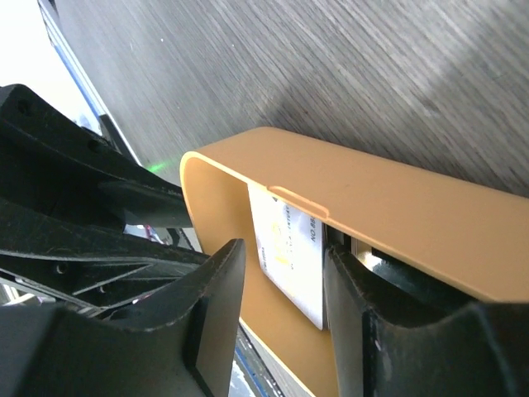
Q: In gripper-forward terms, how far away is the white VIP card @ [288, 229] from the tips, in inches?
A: 0.5
